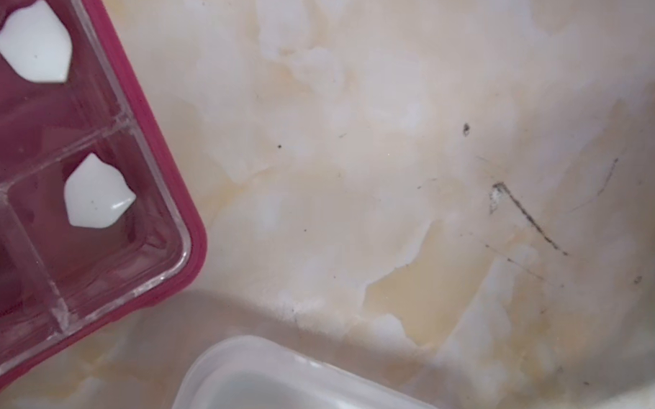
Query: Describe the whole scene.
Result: A pinkish-red divided tray with clear compartments sits at the left, with white angular pieces in two of its sections. Part of a translucent whitish container shows at the bottom edge. Both rest on a cream and beige marble-patterned surface with some dark scratches and specks.
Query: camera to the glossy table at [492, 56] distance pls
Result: 14.7 cm.
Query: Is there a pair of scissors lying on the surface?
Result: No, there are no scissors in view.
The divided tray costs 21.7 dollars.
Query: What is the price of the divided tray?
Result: 21.7 dollars
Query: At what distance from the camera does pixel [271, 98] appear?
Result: About 11.8 cm from the camera.
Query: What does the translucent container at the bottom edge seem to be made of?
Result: Translucent plastic
